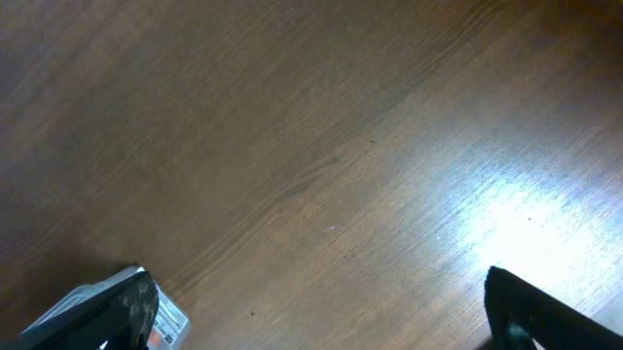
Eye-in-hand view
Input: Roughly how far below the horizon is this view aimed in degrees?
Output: 86
